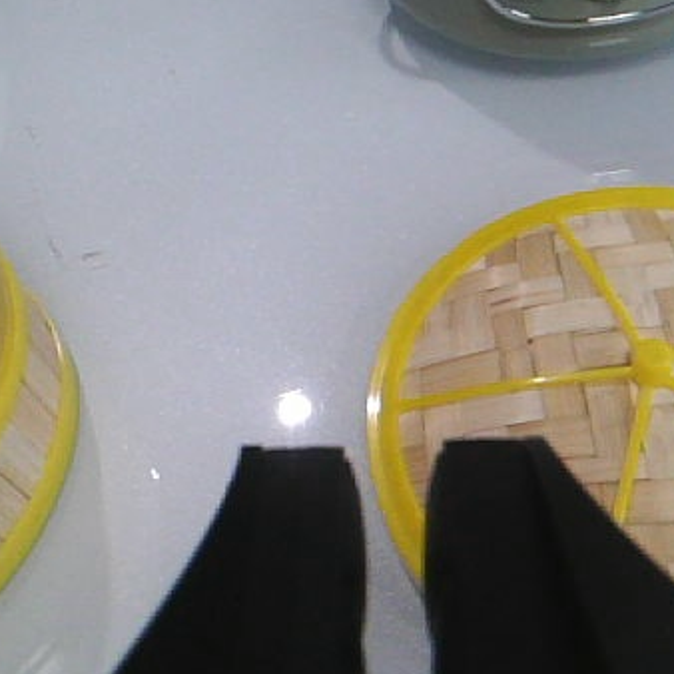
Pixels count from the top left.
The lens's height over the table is 0.37 metres.
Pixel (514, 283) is 0.03 metres above the table.
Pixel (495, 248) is 0.02 metres above the table.
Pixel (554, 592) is 0.28 metres above the table.
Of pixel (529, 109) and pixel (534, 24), pixel (534, 24) is higher.
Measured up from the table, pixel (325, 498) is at 0.28 metres.
